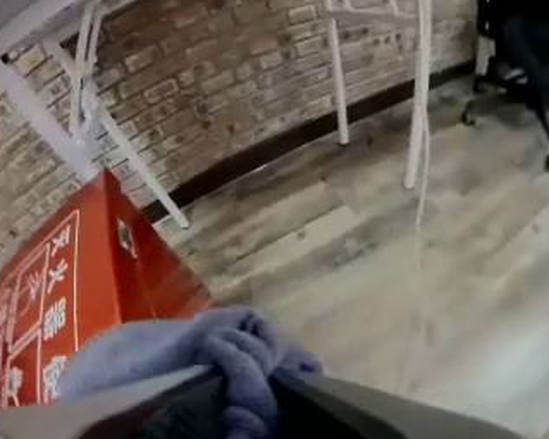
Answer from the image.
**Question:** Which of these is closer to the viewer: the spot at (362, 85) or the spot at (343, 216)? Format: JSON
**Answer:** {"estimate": "spot at (343, 216)"}

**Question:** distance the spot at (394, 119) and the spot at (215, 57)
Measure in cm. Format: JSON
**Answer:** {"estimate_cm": 79.5}

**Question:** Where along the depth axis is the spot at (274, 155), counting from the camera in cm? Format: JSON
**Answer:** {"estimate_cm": 108.7}

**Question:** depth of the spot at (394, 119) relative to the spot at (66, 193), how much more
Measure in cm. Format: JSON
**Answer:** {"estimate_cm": 30.2}

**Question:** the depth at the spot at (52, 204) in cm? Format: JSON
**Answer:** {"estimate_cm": 78.2}

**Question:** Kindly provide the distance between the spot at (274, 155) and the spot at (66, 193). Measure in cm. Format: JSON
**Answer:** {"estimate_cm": 83.7}

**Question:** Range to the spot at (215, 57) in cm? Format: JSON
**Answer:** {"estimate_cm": 77.0}

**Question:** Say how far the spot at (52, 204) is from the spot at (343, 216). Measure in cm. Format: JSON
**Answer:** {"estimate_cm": 104.9}

